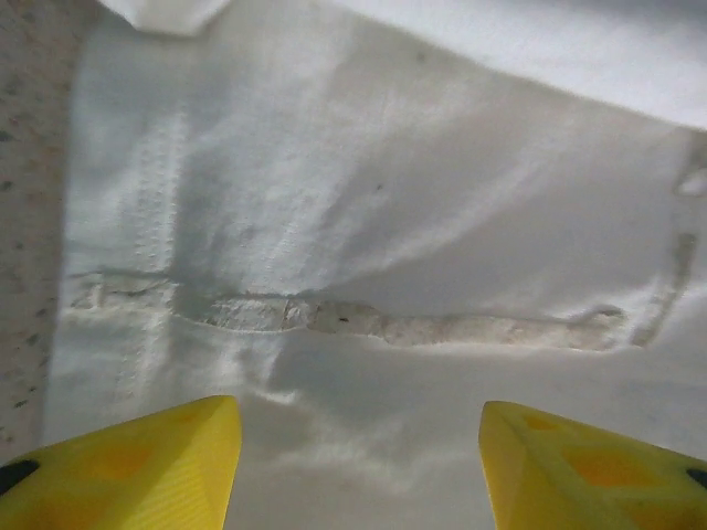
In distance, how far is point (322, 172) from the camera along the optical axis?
0.117 m

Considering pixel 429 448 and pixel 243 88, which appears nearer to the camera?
pixel 243 88

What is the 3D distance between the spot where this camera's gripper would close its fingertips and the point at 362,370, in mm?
36

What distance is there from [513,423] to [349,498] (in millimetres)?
78

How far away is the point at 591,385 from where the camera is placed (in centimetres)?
15.1

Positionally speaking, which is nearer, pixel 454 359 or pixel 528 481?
pixel 528 481

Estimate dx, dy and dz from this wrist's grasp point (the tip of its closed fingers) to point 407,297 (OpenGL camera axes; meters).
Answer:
(0.015, 0.024, -0.036)

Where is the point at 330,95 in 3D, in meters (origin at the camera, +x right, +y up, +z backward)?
(-0.006, 0.045, -0.115)

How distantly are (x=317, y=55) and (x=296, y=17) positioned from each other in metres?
0.011

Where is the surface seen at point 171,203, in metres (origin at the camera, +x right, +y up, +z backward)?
(-0.046, 0.015, -0.109)

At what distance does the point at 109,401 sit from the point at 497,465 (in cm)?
9.7

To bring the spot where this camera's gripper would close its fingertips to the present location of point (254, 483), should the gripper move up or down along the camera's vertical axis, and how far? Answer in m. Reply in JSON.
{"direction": "down", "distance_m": 0.030}

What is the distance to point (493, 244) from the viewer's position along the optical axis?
0.133 m

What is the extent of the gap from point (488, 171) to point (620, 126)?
1.97 inches

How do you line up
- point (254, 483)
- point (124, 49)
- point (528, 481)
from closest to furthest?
point (528, 481) → point (124, 49) → point (254, 483)

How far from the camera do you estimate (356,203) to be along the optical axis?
0.121 meters

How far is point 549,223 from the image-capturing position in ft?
0.450

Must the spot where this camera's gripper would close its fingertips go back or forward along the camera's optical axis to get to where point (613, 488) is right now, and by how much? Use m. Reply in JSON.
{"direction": "back", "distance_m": 0.034}

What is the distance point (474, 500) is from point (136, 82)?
0.162m

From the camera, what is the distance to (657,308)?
0.154 m

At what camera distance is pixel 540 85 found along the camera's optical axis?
0.130m

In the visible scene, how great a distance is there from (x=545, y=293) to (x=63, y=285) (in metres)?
0.139

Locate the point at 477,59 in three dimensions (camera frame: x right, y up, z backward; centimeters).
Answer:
(3.5, 5.8, -12.0)

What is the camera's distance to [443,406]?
137 millimetres

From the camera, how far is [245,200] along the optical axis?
11.3cm

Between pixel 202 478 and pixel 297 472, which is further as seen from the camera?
pixel 297 472

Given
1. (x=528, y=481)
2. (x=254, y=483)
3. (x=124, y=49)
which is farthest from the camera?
(x=254, y=483)
